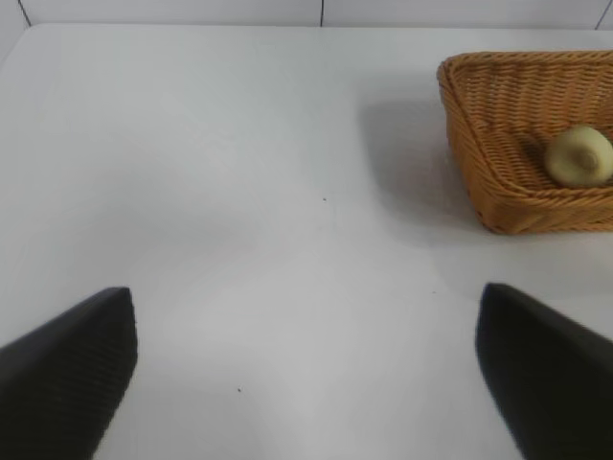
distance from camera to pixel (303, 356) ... 381 millimetres
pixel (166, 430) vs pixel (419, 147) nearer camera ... pixel (166, 430)
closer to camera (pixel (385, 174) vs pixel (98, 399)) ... pixel (98, 399)
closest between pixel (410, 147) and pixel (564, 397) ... pixel (564, 397)
